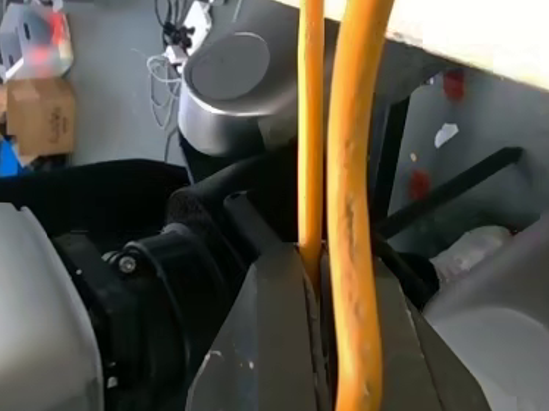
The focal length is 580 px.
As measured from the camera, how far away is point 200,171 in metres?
0.413

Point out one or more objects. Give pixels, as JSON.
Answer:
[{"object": "wire", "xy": [354, 223]}]

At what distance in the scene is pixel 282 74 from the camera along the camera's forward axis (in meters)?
0.391

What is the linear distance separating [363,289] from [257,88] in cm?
33.7

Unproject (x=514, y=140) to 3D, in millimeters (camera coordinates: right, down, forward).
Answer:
(404, -110, 984)

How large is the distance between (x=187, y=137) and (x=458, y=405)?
1.197 ft

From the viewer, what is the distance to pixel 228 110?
1.270 feet

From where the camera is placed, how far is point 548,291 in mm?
257

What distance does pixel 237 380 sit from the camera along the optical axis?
0.211ft

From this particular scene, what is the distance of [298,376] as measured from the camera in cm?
6.3

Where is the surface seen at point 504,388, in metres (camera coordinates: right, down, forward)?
(0.097, 0.078, 0.247)

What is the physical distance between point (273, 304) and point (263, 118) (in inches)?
12.65

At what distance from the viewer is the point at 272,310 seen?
0.072 metres

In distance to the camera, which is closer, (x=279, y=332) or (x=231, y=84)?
(x=279, y=332)

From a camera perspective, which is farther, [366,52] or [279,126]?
[279,126]

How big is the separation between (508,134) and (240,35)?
716 mm

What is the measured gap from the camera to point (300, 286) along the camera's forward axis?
0.249 ft
